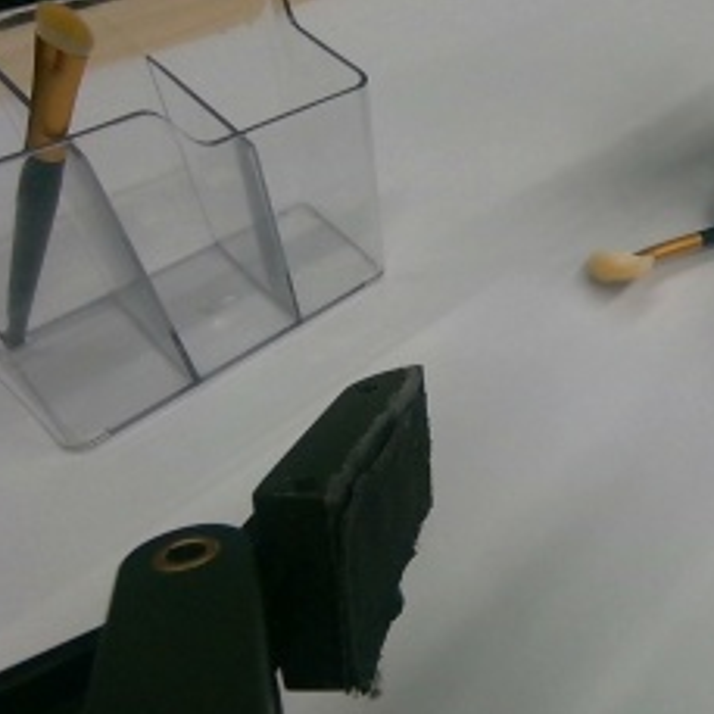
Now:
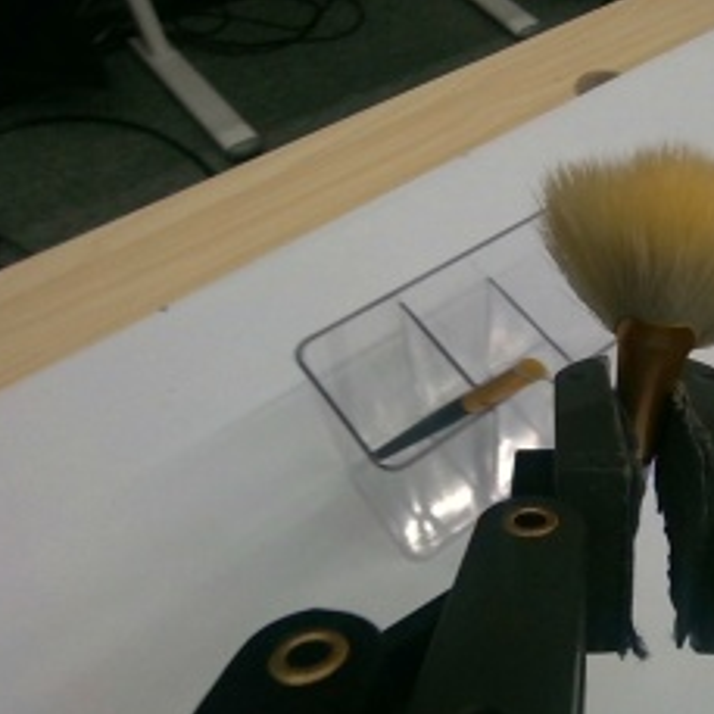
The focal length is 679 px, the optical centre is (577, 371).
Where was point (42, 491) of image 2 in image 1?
out of view
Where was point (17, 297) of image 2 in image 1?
out of view
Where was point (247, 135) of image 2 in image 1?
hidden
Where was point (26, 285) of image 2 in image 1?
out of view
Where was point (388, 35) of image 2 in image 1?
hidden
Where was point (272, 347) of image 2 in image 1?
out of view
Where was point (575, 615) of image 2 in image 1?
on the gripper
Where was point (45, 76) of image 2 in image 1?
out of view
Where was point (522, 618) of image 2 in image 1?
on the gripper
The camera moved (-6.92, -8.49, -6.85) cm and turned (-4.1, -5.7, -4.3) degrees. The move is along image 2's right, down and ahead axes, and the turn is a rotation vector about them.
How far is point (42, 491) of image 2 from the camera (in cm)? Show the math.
Match in image 1: out of view, so can't triangulate
Depth by eye ~ 30.0 cm
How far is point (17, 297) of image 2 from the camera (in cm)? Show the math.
Match in image 1: out of view, so can't triangulate
Depth by eye ~ 37.3 cm
